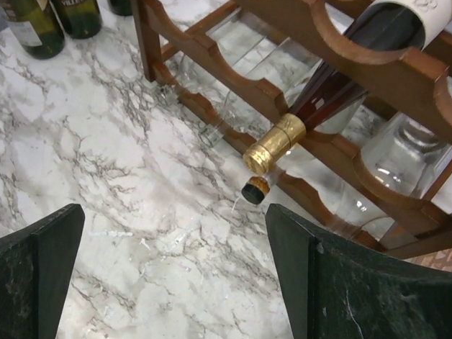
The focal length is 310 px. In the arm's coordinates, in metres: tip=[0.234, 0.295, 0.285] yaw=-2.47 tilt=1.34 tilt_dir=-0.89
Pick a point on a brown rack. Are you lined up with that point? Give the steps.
Brown rack: at (401, 75)
Where the gripper would land, going straight down: (185, 283)
Offset right in the image ≈ 0.148 m
Offset up in the image ≈ 0.097 m
Image right, in the arm's axes = (cos(yaw), sin(yaw)) = (cos(-2.47), sin(-2.47)) = (-0.783, -0.622)
Image up, in the arm's axes = (-sin(yaw), cos(yaw)) = (0.622, -0.783)
Move = offset right · image right + offset up · image up = 0.148 · (-0.783, -0.622) + 0.097 · (0.622, -0.783) = (-0.056, -0.168) m
New position = tip + move = (0.234, 0.295) + (-0.056, -0.168) = (0.178, 0.127) m
Distance to move = √((-0.056)² + (-0.168)²) = 0.177 m
Lined up (within 0.02 m)? 0.177 ≥ 0.02, so no
